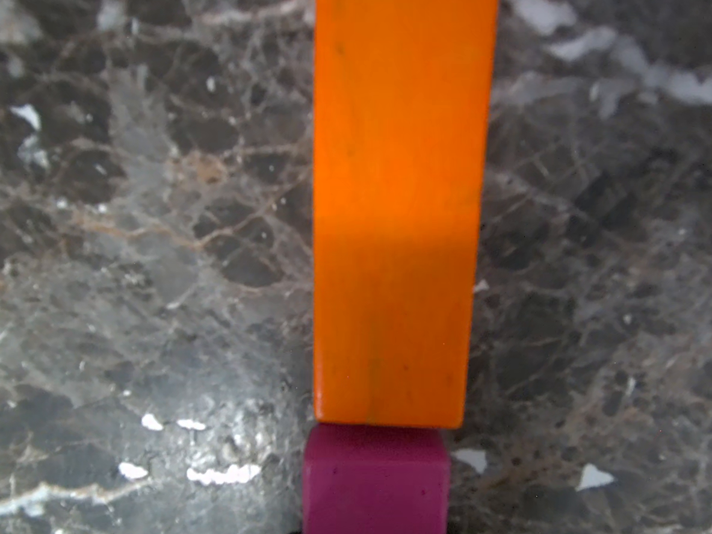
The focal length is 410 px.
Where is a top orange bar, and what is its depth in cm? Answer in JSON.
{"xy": [408, 1], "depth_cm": 6.3}
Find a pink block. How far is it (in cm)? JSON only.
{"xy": [376, 473], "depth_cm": 7.8}
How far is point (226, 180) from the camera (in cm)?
8.3
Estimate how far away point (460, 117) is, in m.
0.066
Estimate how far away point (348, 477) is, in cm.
7.8
